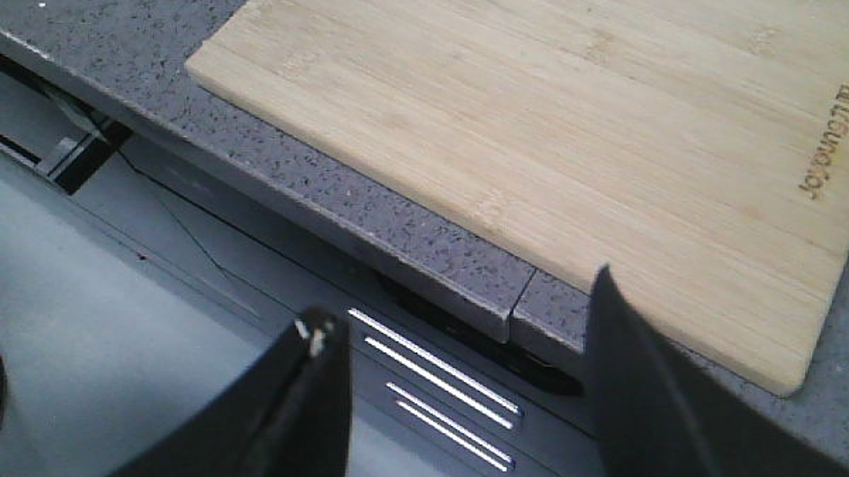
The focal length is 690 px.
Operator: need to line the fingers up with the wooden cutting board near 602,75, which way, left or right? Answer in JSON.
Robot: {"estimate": "right"}
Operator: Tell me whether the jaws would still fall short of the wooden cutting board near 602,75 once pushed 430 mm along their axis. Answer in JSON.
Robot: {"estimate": false}
